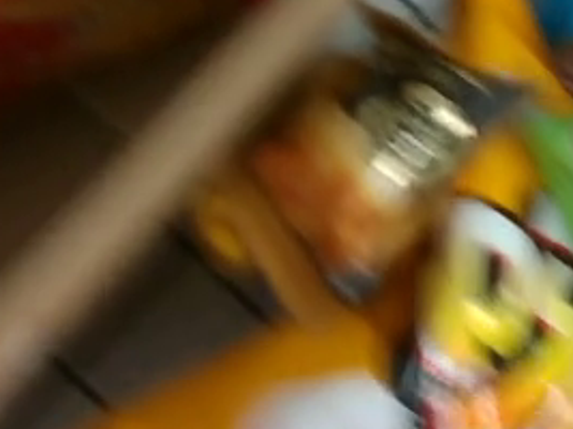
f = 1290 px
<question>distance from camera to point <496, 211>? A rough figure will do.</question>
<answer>29 cm</answer>
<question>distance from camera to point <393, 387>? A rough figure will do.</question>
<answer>28 cm</answer>
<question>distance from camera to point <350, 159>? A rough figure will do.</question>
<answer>28 cm</answer>
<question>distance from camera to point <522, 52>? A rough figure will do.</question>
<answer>30 cm</answer>
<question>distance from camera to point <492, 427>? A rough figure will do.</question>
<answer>29 cm</answer>
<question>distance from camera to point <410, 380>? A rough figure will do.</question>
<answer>28 cm</answer>
